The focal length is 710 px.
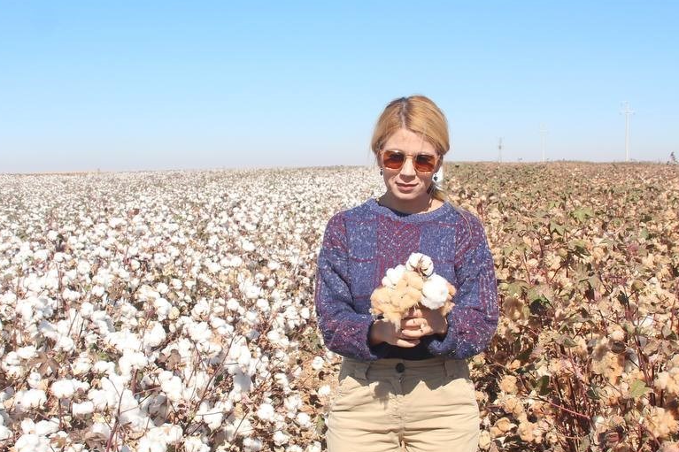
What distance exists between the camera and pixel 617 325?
9.17ft

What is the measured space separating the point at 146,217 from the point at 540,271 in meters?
7.96

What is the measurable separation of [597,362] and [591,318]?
810 mm

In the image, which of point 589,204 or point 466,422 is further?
point 589,204

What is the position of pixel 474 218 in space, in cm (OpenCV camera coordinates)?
(47, -3, 247)

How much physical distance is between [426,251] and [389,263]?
13 cm

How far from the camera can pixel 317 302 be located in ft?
8.06

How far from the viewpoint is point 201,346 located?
3289 mm

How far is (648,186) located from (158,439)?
67.5 feet

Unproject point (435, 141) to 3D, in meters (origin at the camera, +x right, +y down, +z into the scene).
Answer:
(0.31, -0.27, 2.34)

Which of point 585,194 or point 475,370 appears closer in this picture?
point 475,370

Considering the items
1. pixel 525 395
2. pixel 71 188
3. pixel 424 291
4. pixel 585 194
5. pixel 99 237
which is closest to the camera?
pixel 424 291

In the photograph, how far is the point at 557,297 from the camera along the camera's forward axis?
13.0ft

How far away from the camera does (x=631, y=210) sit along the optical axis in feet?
44.7

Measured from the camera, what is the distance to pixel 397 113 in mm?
2376

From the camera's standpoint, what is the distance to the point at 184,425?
3.13m

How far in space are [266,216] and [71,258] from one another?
688 centimetres

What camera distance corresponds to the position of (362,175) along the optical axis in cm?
4969

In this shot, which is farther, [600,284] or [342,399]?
[600,284]

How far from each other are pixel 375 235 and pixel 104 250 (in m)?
5.45

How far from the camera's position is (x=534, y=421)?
10.5ft

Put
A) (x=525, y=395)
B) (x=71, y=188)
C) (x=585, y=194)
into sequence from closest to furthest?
(x=525, y=395) < (x=585, y=194) < (x=71, y=188)

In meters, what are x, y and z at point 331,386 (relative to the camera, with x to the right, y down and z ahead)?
(-0.07, 1.42, 6.19)
